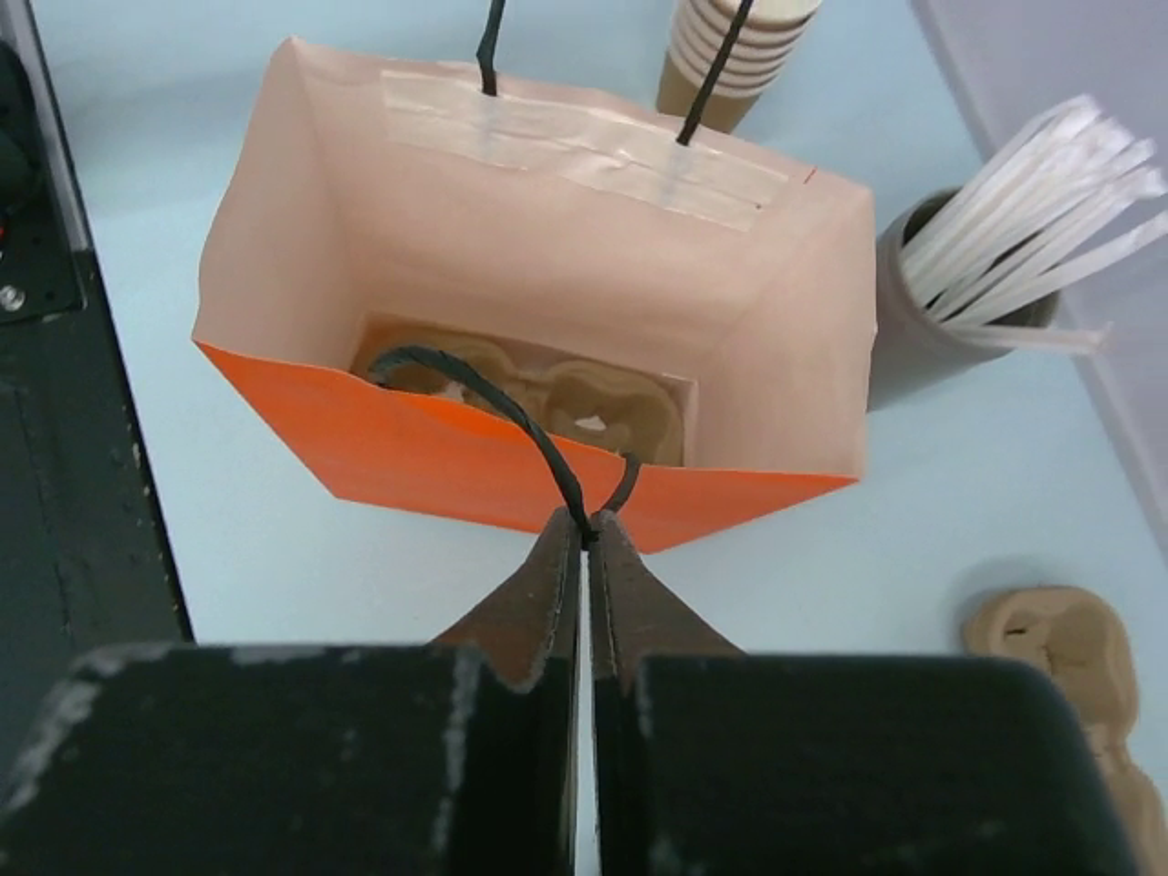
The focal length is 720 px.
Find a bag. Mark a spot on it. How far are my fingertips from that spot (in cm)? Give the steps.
Where the fingertips would meet: at (586, 523), depth ≈ 14.9 cm
Bag: at (537, 218), depth ≈ 32.5 cm
Forward = object depth - fingertip depth = 32.5 - 14.9 = 17.6 cm
Right of the fingertips ≈ -2.4 cm
Down from the fingertips ≈ -11.9 cm
Distance = sqrt(forward^2 + right^2 + down^2) = sqrt(17.6^2 + (-2.4)^2 + (-11.9)^2) = 21.4 cm
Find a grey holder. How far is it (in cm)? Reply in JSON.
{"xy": [918, 351], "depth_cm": 42.9}
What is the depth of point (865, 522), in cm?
53.5
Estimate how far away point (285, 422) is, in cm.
26.5
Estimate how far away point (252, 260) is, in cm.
24.9
